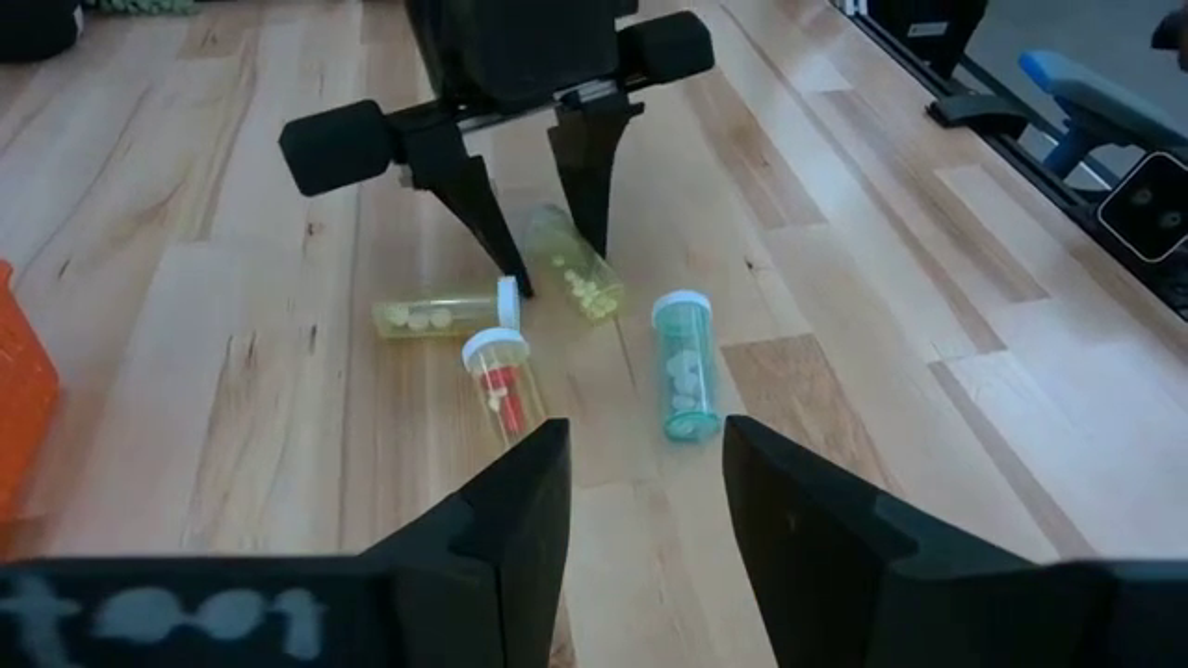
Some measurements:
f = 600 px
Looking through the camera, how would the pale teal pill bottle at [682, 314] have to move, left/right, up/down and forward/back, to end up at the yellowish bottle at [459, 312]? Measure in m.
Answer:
0.099 left, 0.001 up and 0.014 forward
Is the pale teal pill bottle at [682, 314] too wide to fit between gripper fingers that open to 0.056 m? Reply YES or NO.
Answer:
NO
